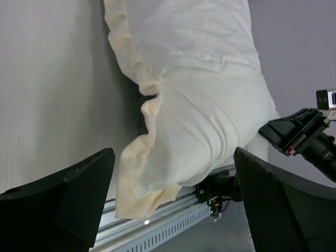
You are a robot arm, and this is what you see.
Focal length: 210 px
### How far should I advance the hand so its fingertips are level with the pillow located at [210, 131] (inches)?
4.1 in

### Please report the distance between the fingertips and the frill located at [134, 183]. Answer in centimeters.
13.8 cm

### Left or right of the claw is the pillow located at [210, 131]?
right

